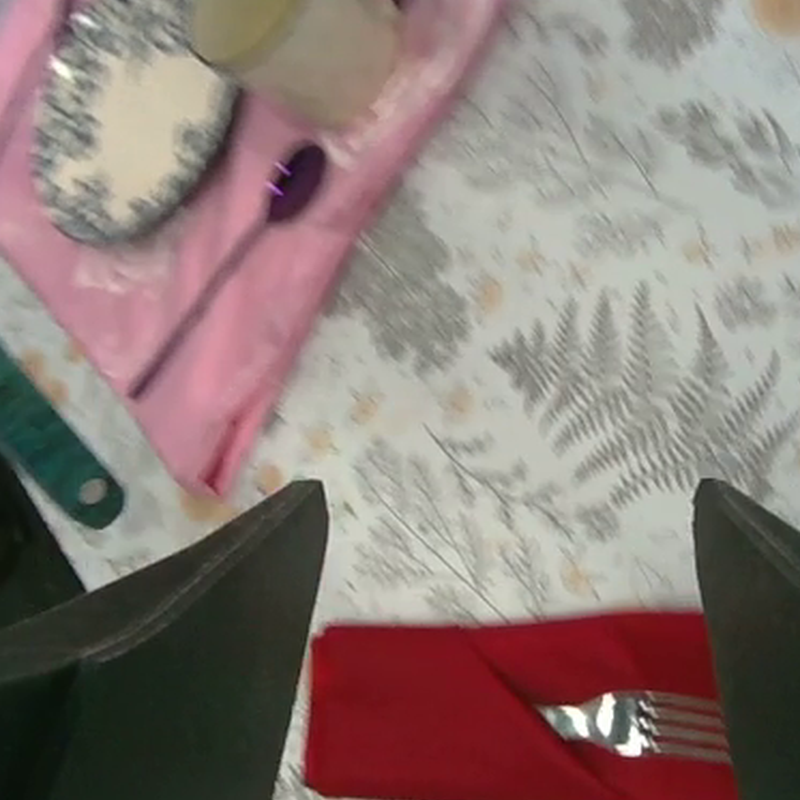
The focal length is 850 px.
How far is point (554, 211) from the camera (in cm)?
43.3
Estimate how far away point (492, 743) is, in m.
0.384
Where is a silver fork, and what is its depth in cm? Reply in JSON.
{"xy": [635, 726], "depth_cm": 35.8}
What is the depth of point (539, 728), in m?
0.371
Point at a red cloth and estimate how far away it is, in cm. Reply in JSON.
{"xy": [421, 710], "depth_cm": 40.4}
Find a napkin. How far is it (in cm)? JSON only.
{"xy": [121, 299], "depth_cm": 57.9}
